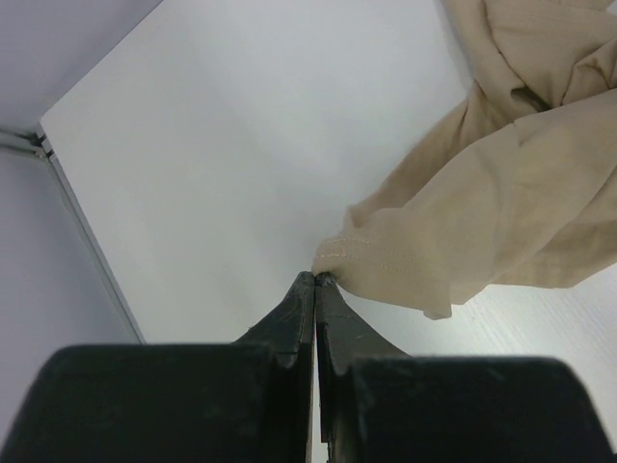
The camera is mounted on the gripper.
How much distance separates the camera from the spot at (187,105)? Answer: Maybe 48.1 cm.
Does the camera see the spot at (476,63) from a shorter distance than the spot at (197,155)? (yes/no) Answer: Yes.
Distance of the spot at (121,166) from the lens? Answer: Estimated at 50.9 cm.
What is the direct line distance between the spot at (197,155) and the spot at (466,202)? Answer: About 34.2 cm, straight-line.
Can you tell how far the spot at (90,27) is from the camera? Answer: 49.6 cm from the camera.
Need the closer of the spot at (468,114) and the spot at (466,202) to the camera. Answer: Pretty sure it's the spot at (466,202).
